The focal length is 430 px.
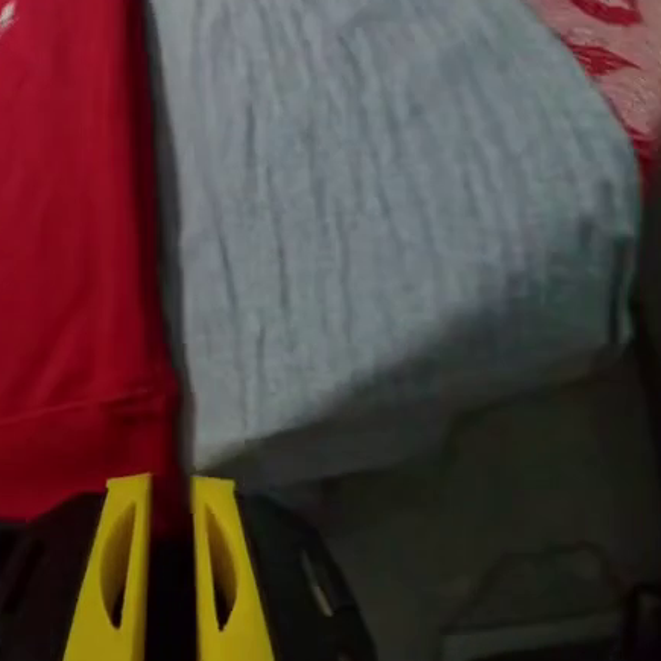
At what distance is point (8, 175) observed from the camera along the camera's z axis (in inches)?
9.70

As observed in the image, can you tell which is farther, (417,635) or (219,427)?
(417,635)

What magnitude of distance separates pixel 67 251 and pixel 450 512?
0.876 meters

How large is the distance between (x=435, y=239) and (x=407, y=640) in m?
0.955

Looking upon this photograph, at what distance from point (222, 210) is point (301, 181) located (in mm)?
36

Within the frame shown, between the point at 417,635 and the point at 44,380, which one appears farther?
the point at 417,635

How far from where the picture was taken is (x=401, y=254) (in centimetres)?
15.9

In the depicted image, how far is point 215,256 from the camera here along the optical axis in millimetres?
180

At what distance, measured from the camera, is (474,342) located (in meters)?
0.153

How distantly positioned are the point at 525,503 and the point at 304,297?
0.863 meters

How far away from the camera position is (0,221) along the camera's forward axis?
0.776 ft

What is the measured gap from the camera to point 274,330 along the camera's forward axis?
0.543 ft

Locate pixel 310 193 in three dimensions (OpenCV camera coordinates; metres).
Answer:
(-0.005, -0.054, 0.174)

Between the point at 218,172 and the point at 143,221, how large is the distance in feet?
0.129

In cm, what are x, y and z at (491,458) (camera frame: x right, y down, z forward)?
(34.6, 23.3, 87.4)

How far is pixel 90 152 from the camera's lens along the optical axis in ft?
0.702

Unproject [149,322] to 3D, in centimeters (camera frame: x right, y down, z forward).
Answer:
(-7.2, -0.6, 16.8)

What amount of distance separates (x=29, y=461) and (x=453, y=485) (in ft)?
2.811

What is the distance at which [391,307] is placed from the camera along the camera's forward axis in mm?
156

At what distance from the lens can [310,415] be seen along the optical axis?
0.155m
